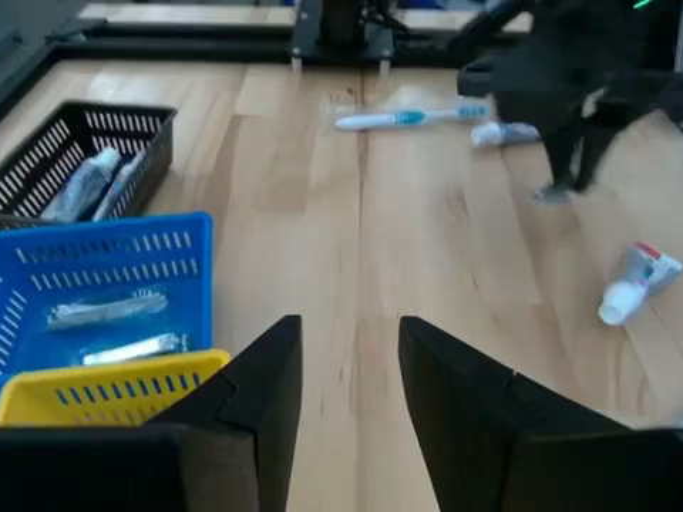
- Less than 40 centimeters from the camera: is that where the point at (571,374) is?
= yes
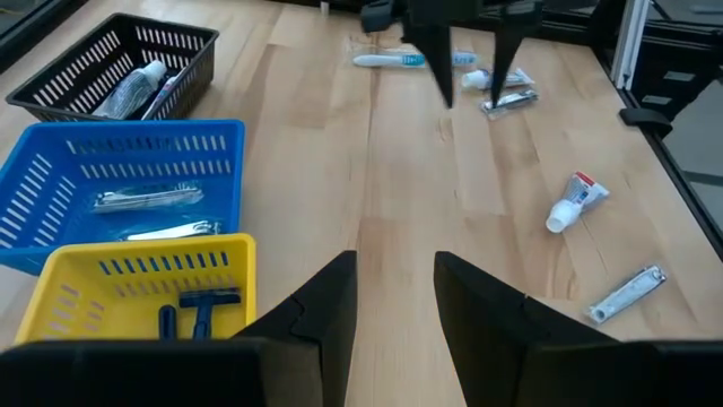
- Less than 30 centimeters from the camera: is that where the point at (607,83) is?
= no
